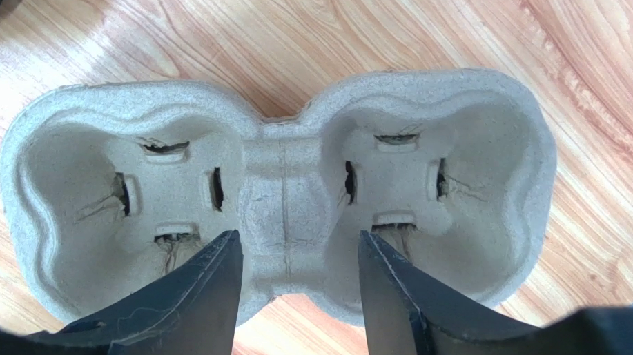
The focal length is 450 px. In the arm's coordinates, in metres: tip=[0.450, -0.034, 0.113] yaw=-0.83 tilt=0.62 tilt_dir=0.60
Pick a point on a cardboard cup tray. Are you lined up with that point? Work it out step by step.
Cardboard cup tray: at (284, 169)
Going straight down, the gripper lands at: (293, 222)
Gap right in the picture: about -0.003 m
Gap up in the picture: about 0.020 m
Picture right, in the arm's axes = (cos(yaw), sin(yaw)) = (cos(-0.83), sin(-0.83)) = (0.675, -0.738)
Picture up, in the arm's axes = (-sin(yaw), cos(yaw)) = (0.738, 0.675)
Move = gap right * picture right + gap up * picture up = -0.003 * (0.675, -0.738) + 0.020 * (0.738, 0.675) = (0.013, 0.016) m
Target = tip + move = (0.450, -0.034) + (0.013, 0.016) = (0.463, -0.018) m
Length of the move = sqrt(0.013^2 + 0.016^2) = 0.021 m
Lined up (within 0.02 m)? 0.021 >= 0.02, so no
